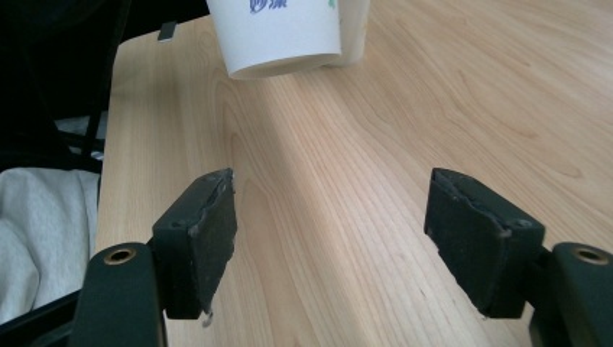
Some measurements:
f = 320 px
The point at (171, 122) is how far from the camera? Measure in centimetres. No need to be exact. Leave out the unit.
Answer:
32
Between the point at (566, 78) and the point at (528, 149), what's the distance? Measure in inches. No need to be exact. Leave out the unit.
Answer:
4
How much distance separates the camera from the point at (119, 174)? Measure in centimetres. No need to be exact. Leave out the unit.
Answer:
28
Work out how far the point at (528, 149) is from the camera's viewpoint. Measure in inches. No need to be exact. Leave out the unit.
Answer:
9
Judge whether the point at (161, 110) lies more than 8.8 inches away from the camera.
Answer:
Yep
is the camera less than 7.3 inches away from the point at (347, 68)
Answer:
Nope
